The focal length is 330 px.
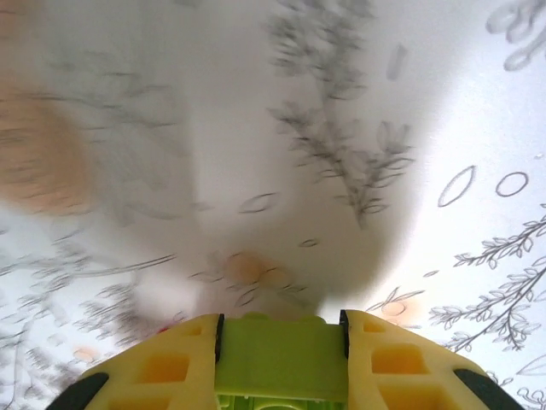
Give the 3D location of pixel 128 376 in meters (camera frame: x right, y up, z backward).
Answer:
(-0.031, -0.036, -0.069)

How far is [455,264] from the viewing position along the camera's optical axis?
8.7cm

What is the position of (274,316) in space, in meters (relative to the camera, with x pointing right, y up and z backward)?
(0.000, -0.036, -0.108)

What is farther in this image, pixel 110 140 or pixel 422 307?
pixel 422 307

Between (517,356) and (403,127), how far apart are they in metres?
0.093

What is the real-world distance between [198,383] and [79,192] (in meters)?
0.056

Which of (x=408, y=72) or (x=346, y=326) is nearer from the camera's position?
(x=408, y=72)

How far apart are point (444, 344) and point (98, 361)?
100mm

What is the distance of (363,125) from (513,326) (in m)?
0.081

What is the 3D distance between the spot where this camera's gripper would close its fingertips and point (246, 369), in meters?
0.015

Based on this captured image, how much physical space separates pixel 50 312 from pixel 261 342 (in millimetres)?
87

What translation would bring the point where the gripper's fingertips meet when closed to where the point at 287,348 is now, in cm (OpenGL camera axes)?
(0.2, -0.1, 0.9)

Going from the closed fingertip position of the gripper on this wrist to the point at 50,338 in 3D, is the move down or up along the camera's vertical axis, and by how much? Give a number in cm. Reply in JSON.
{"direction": "down", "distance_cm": 1.9}

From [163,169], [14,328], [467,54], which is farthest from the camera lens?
[14,328]

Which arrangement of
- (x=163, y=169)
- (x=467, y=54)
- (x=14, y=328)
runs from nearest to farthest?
(x=467, y=54)
(x=163, y=169)
(x=14, y=328)

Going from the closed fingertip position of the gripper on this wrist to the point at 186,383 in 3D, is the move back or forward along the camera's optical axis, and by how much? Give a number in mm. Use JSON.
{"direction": "back", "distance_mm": 28}

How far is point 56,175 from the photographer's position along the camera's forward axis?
0.084 metres

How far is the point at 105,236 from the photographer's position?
9.5 centimetres

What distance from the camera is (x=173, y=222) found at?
0.291 feet

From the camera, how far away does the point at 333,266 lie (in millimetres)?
92

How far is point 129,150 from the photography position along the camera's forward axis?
3.03 inches

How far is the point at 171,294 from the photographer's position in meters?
0.107

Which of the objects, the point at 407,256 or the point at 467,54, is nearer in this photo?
the point at 467,54

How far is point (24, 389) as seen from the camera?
0.166 metres

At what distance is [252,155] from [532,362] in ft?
0.376

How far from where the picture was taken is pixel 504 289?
0.296ft

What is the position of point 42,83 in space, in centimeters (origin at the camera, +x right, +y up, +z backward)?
(-4.9, 2.6, -6.9)
